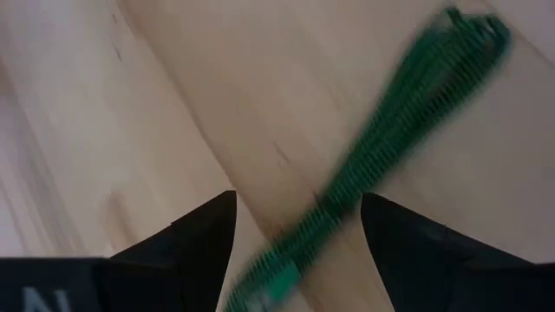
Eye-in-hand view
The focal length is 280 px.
[request] I'd like the distance from the camera to the surface at (x=532, y=175).
[reply] Roughly 10.9 centimeters.
[request] Let me know the depth of the surface at (x=478, y=168).
[reply] Roughly 11.4 centimeters.
[request] Which one is deeper in the image, the surface at (x=347, y=275) or the surface at (x=232, y=113)?
[reply] The surface at (x=232, y=113).
